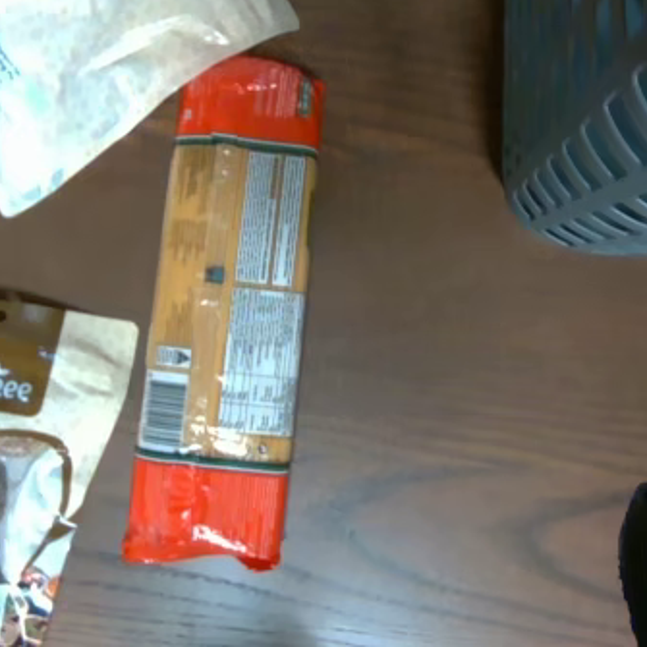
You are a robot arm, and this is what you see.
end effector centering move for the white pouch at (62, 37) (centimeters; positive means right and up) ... (-12.9, 5.0)
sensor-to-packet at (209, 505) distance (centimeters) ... 34.1
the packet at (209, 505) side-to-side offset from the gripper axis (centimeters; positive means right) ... -4.2
